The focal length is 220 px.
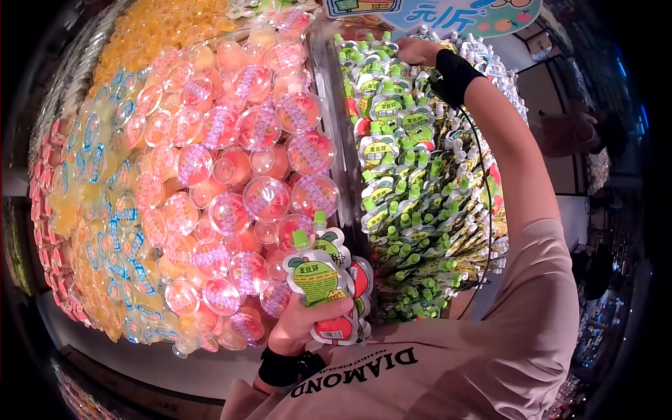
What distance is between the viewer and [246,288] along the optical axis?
1.097 ft

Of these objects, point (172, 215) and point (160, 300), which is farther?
point (160, 300)

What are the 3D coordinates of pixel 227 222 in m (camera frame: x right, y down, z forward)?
(-0.169, 0.020, 0.330)

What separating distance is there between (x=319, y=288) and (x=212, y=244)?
0.212 metres

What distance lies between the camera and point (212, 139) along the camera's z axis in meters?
0.302

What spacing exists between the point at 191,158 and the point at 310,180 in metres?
0.205

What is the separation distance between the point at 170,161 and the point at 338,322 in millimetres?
364

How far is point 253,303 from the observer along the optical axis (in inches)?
16.95

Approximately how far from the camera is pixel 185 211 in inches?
12.40

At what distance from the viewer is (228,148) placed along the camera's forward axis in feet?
1.213

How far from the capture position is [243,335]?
1.186 feet

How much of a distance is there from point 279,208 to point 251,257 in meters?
0.100

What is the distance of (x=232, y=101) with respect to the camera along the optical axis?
0.372 meters

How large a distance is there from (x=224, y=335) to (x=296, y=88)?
0.518 meters

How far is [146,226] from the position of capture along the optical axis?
0.985 ft

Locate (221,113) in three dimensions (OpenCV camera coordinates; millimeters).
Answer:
(-177, -160, 297)

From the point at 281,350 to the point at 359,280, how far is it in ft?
0.563

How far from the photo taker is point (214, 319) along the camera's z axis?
364 mm

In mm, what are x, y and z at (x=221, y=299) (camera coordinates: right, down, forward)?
(-192, 159, 325)
